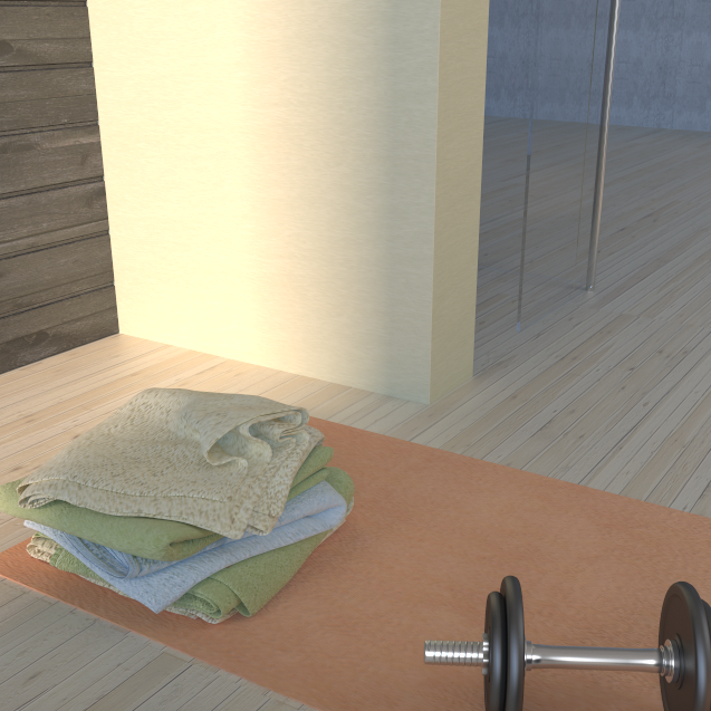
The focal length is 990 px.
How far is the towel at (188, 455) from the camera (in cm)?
145.1
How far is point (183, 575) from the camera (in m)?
1.438
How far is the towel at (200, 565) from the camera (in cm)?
151.8
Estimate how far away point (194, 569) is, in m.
1.454
